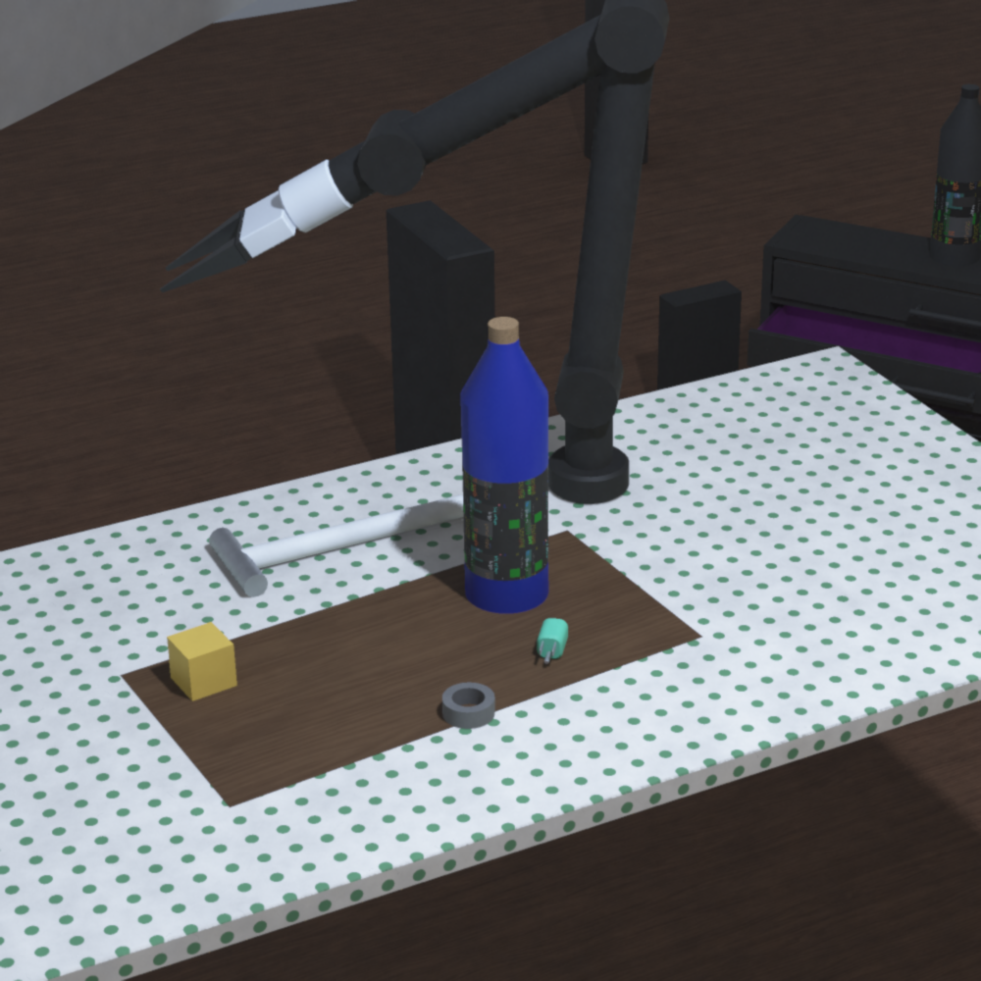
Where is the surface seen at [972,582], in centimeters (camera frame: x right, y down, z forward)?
(50.9, 9.7, 236.7)

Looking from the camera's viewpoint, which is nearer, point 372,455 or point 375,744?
point 375,744

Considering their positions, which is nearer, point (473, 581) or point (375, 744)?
point (375, 744)

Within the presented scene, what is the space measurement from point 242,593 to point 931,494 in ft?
2.568

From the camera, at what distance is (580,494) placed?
2514mm

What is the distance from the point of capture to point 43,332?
4845mm

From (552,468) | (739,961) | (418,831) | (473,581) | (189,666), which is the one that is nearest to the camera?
(418,831)

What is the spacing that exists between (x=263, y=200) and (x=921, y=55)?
4241 millimetres

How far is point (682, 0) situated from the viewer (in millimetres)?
6843

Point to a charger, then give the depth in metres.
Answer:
(552, 639), 2.236 metres

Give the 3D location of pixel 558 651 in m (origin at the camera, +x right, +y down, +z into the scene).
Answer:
(0.068, 0.161, 2.242)

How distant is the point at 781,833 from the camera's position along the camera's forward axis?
330.0 cm

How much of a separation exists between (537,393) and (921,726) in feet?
4.992

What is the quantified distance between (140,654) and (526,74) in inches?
28.15

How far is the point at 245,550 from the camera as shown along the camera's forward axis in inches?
94.31

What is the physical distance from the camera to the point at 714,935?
10.190 feet

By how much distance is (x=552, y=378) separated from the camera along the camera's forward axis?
15.139ft

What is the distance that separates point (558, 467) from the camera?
8.288ft
